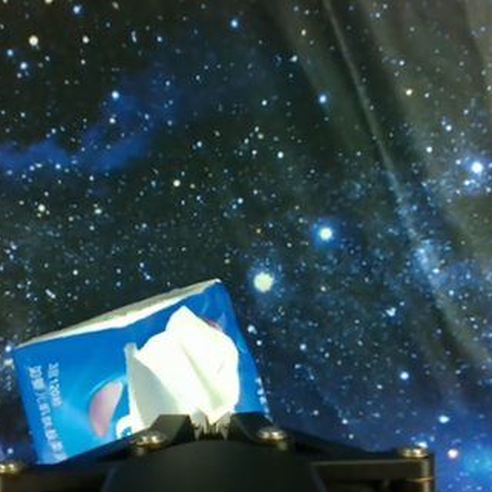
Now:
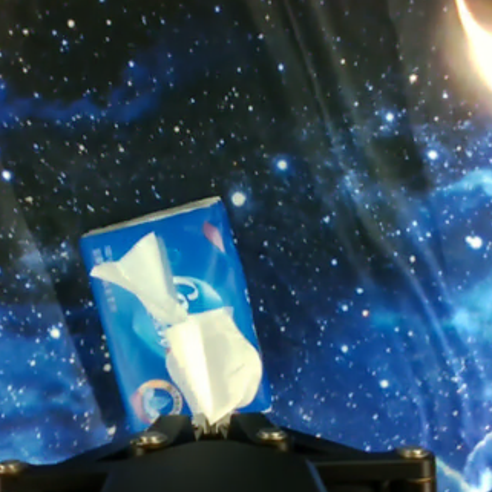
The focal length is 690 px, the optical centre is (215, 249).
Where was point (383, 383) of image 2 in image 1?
out of view
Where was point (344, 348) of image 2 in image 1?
out of view
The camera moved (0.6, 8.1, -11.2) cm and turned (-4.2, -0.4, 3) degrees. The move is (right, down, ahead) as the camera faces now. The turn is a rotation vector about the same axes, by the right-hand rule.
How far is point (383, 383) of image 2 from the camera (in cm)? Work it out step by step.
Same point in image 1: out of view, so can't triangulate
Estimated depth ~ 44.8 cm
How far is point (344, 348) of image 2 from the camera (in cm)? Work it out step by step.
Same point in image 1: out of view, so can't triangulate
Estimated depth ~ 44.8 cm
